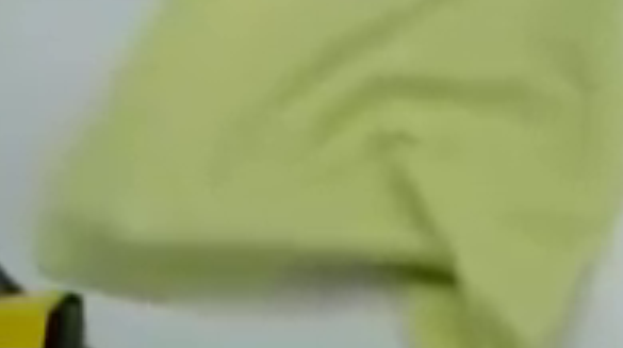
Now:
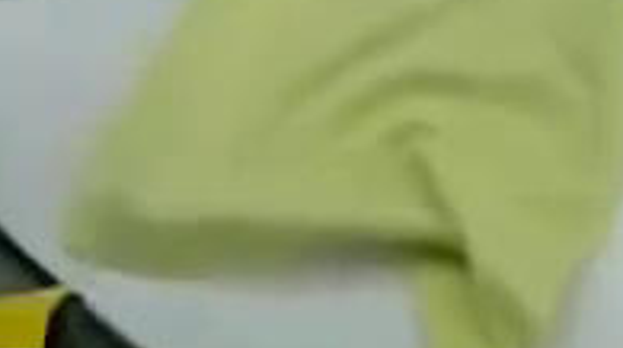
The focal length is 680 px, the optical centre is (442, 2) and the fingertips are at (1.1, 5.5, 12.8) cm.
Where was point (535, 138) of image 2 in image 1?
[522, 146]
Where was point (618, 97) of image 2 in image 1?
[610, 96]
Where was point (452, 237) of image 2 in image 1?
[440, 258]
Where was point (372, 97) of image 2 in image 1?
[352, 104]
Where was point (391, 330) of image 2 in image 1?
out of view
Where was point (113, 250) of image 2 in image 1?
[91, 270]
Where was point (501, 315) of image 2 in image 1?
[492, 339]
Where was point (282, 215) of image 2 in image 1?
[265, 233]
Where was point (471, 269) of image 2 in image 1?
[461, 291]
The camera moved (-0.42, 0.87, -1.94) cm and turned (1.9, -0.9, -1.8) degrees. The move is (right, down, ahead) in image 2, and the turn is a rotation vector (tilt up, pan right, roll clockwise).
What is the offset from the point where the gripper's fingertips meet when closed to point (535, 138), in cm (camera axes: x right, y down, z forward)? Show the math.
In image 1: (522, 146)
Lens distortion: small
Corrected for the turn = (522, 146) rotated by (-1.9, 0.9, 1.8) degrees = (529, 173)
Parallax in y = 173 - 138 = 35 px
Pixels from centre = 173 - 2 = 171 px
Depth = (focal length * move down - pixels from centre * move ahead) / parallax = (680 * 0.87 - 171 * (-1.94)) / 35 = (591.6 - (-331.74)) / 35 = 923.34 / 35 = 26.4 cm
Right of the camera = (x - centre x) * depth / focal length = (535 - 442) * 26.4 / 680 = 3.6 cm
Down from the camera = (y - centre y) * depth / focal length = (138 - 2) * 26.4 / 680 = 5.3 cm
From the fingertips = (right, down, depth) - fingertips = (3.6, 5.3, 26.4) - (1.1, 5.5, 12.8) = (2.5, -0.2, 13.6) cm
Would the fingertips close on that exact spot? no
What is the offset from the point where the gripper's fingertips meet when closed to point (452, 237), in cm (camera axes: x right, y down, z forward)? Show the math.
In image 1: (440, 258)
Lens distortion: significant, but it mostly cancels in the depth
Corrected for the turn = (440, 258) rotated by (-1.9, 0.9, 1.8) degrees = (442, 284)
Parallax in y = 284 - 237 = 47 px
Pixels from centre = 284 - 2 = 282 px
Depth = (focal length * move down - pixels from centre * move ahead) / parallax = (680 * 0.87 - 282 * (-1.94)) / 47 = (591.6 - (-547.08)) / 47 = 1138.68 / 47 = 24.2 cm
Right of the camera: about 0.3 cm
Down from the camera: about 8.8 cm
From the fingertips = (right, down, depth) - fingertips = (0.3, 8.8, 24.2) - (1.1, 5.5, 12.8) = (-0.8, 3.3, 11.4) cm
Would the fingertips close on that exact spot? no
